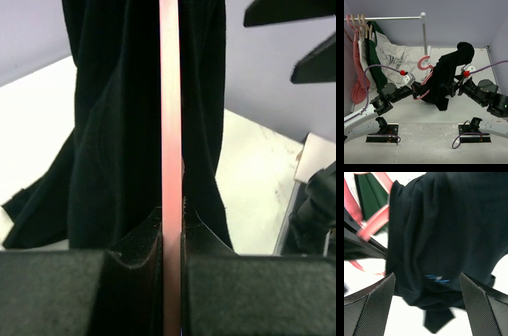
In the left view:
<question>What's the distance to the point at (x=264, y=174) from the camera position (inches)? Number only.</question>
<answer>23.5</answer>
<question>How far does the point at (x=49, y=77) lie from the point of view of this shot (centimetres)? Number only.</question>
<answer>73.0</answer>
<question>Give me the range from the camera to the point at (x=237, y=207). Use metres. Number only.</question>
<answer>0.526</answer>
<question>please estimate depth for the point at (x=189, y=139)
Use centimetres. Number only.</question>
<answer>14.5</answer>
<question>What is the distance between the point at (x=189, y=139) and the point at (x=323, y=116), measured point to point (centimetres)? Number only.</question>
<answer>66.3</answer>
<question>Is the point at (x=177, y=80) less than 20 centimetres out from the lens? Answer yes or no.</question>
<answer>yes</answer>
